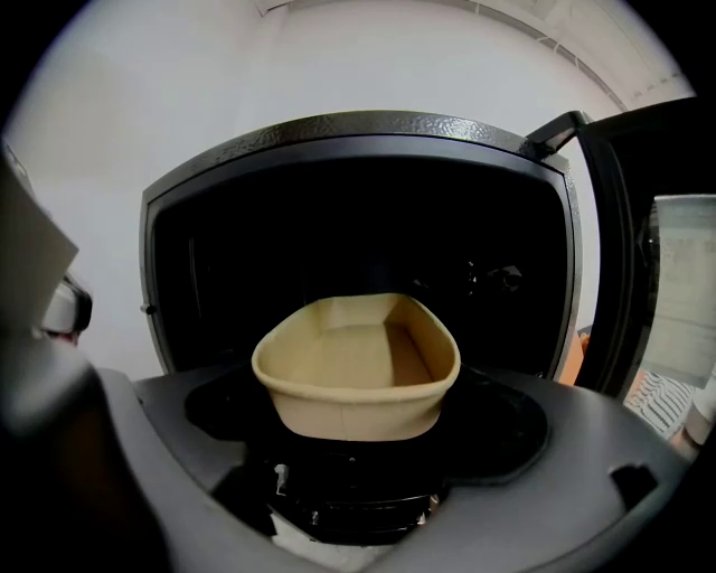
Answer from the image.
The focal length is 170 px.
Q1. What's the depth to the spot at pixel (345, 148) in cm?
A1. 7.3 cm

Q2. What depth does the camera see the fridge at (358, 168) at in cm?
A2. 8.1 cm

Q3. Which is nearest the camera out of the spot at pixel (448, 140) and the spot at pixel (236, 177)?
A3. the spot at pixel (448, 140)

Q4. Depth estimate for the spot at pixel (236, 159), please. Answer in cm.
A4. 7.5 cm

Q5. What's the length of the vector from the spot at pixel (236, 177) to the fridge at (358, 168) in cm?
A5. 8.5 cm

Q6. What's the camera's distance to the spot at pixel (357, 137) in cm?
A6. 7.2 cm

